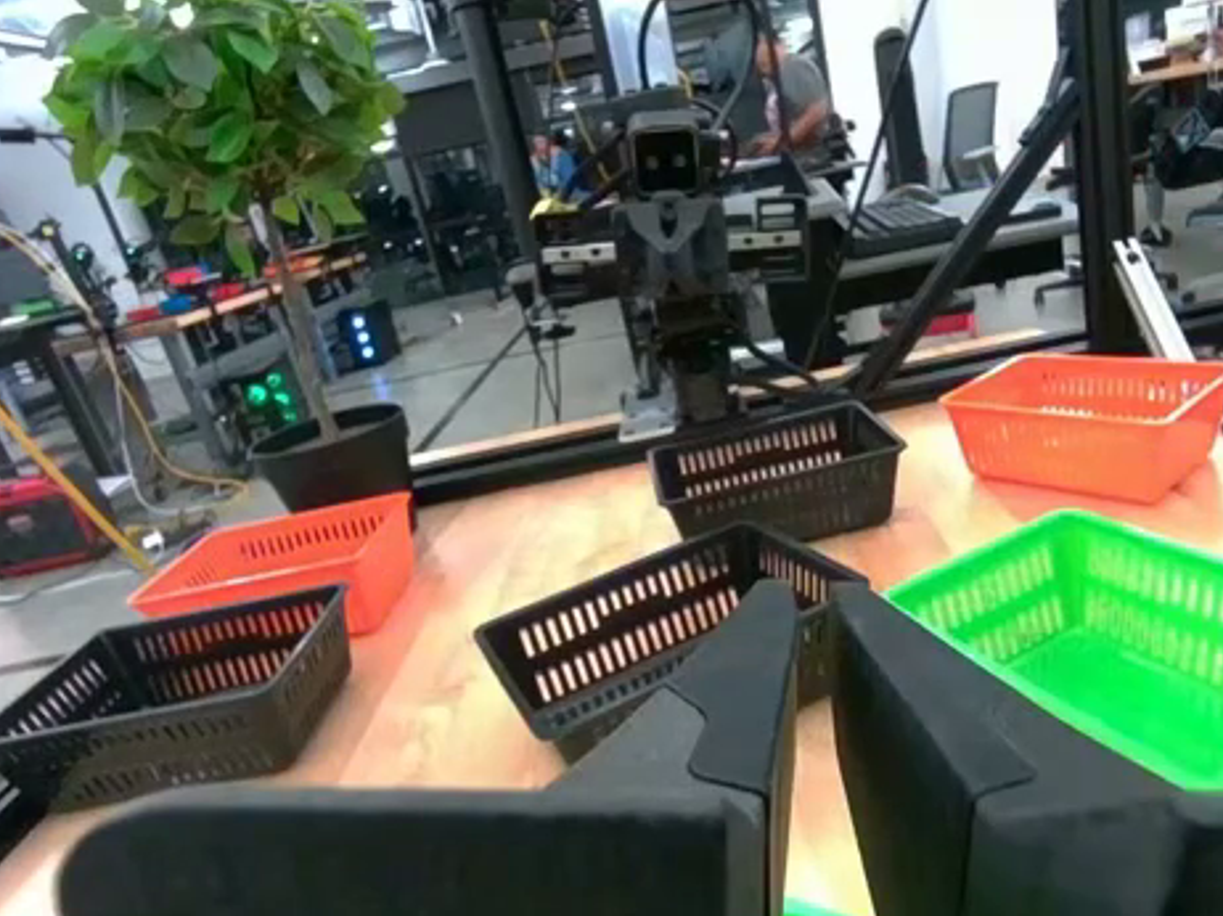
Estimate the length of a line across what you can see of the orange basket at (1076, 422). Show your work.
True span: about 16.0 cm
Edge pixels: (950, 417), (1214, 434)
Span in pixels = sqrt((1214 - 950)^2 + (434 - 417)^2) = 265 px
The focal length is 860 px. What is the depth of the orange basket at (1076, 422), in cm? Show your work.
Distance from the camera = focal length * true span / span in pixels = 860 * 16.0 / 265 = 51.9 cm
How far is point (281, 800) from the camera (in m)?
0.037
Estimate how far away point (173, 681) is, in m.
0.498
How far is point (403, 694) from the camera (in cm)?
47.5
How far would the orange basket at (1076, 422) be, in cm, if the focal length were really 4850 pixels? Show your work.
Distance from the camera = focal length * true span / span in pixels = 4850 * 16.0 / 265 = 292.8 cm
